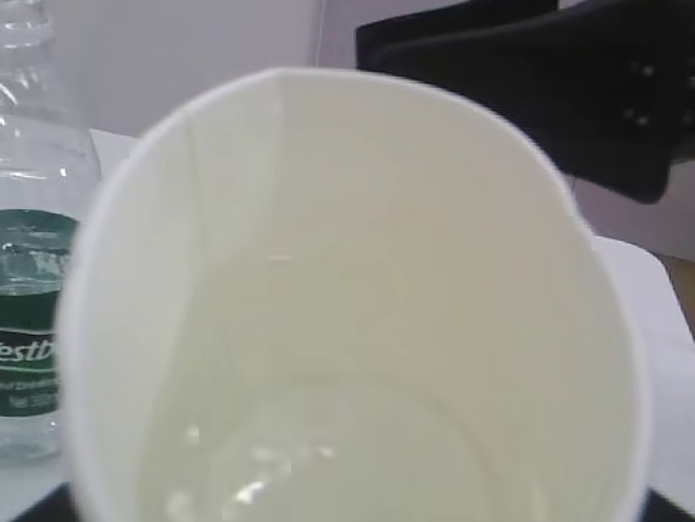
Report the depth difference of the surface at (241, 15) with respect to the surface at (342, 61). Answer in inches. -21.9 inches
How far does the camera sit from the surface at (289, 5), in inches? 51.5 inches
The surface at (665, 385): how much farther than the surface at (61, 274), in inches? 5.6 inches
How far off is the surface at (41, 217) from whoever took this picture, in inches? 8.9 inches
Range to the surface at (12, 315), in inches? 9.4 inches
